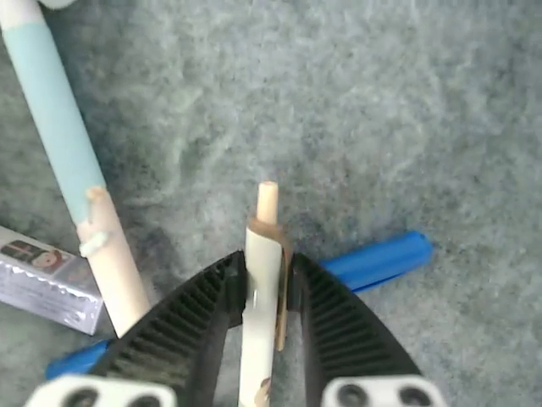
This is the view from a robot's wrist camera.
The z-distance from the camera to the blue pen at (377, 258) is 12.8 centimetres.
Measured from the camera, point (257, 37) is 12.0 centimetres away.
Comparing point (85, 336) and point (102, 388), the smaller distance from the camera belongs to point (102, 388).
